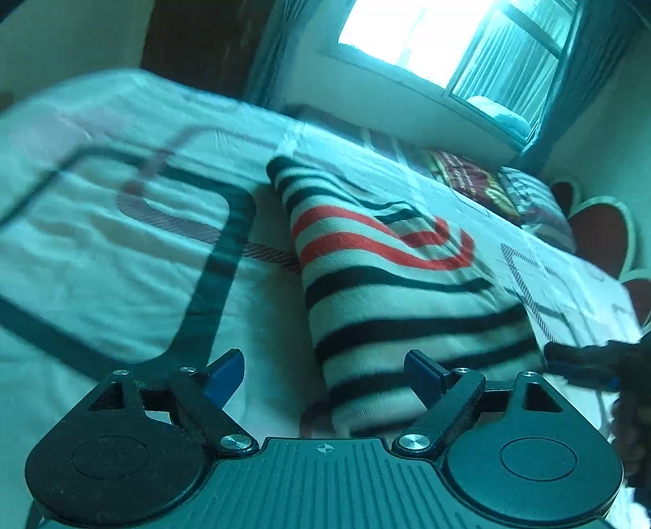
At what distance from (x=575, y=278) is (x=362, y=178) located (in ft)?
2.116

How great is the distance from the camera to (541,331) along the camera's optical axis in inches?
15.49

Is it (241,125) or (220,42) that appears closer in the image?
(241,125)

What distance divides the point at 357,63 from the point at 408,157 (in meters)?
0.663

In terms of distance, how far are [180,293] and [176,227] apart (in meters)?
0.084

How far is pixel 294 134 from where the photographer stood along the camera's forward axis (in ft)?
1.637

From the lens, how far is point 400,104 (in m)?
1.640

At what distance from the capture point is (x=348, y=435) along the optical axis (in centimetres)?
15.9

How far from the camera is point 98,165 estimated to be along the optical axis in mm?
280

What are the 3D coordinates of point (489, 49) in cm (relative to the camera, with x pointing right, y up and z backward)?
(173.6, 243.4, -211.8)

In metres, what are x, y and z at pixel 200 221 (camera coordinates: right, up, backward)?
(-0.129, 0.061, -0.290)

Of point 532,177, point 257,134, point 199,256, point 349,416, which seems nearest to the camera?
point 349,416

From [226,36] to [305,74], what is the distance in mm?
547

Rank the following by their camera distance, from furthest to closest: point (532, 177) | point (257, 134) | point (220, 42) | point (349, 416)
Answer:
1. point (532, 177)
2. point (220, 42)
3. point (257, 134)
4. point (349, 416)

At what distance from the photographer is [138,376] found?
0.170 meters

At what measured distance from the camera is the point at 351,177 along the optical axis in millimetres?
461

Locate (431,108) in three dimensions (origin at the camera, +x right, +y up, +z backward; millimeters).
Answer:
(702, 1123, -1660)

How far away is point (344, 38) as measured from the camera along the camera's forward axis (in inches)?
55.58

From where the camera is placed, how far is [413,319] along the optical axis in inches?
8.10

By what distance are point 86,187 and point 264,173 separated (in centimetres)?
23.5

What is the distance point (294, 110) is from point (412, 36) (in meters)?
0.953

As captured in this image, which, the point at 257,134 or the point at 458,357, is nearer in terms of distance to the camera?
the point at 458,357
